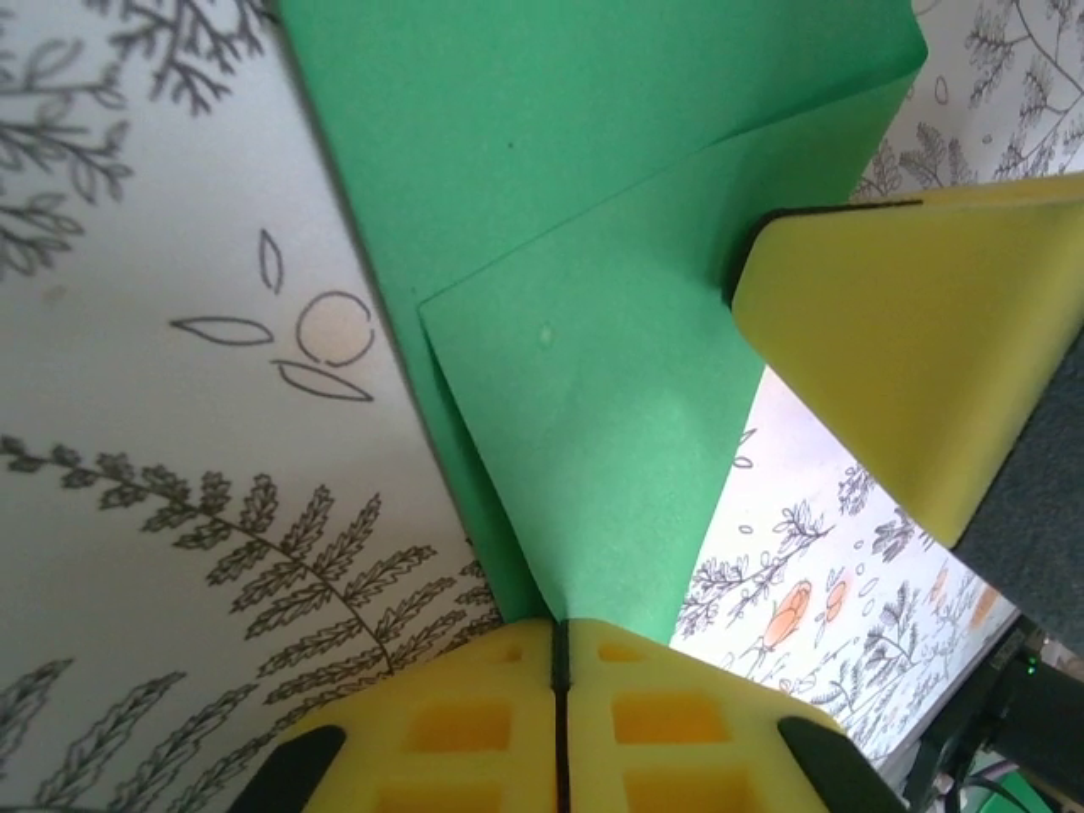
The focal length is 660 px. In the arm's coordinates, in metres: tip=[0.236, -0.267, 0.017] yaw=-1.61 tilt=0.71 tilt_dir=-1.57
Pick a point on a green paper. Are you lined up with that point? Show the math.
Green paper: at (554, 182)
Going straight down, the gripper lands at: (540, 631)
Error right in the picture ≈ 0.003 m
Error up in the picture ≈ 0.063 m
Picture right, in the arm's axes = (cos(yaw), sin(yaw)) = (cos(-1.61), sin(-1.61)) = (-0.039, -0.999)
Picture up, in the arm's axes = (-sin(yaw), cos(yaw)) = (0.999, -0.039)
Move = error right × picture right + error up × picture up = 0.003 × (-0.039, -0.999) + 0.063 × (0.999, -0.039) = (0.063, -0.005) m
Goal = tip + move = (0.236, -0.267) + (0.063, -0.005) = (0.299, -0.272) m
Length of the move = √(0.063² + (-0.005)²) = 0.063 m
Lined up (within 0.02 m)? 0.063 ≥ 0.02, so no
